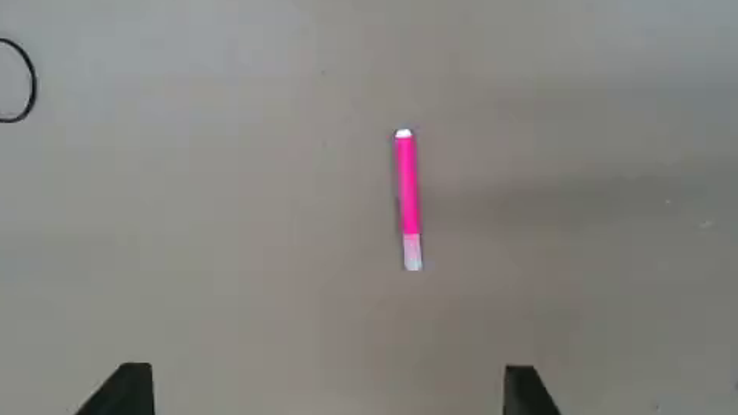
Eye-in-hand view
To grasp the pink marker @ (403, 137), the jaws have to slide right.
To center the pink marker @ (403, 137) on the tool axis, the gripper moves 4 cm right and 4 cm up.
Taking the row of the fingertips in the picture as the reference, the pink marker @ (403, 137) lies above it.
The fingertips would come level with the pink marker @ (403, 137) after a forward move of 40 cm.
